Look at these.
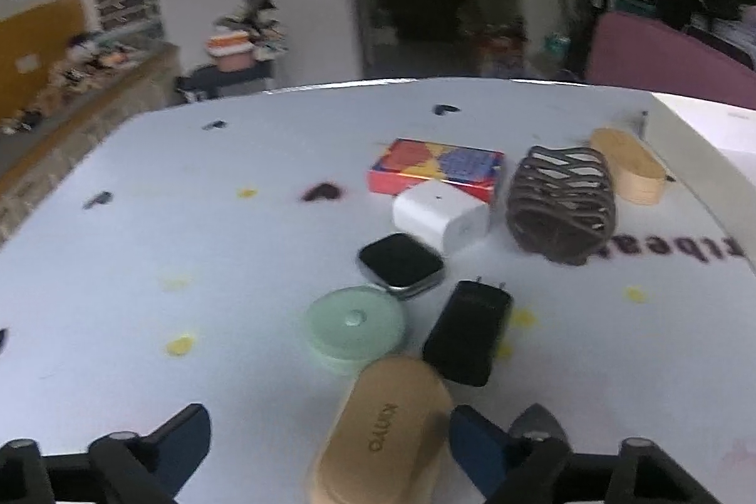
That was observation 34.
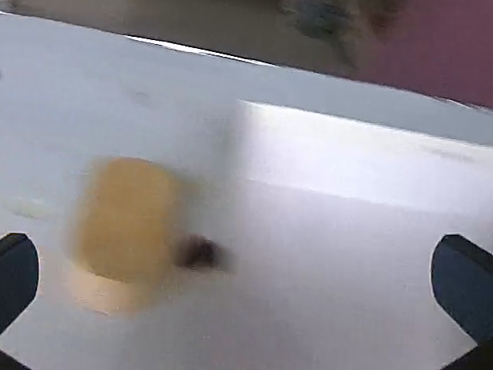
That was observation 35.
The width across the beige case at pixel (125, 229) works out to 4.6cm.
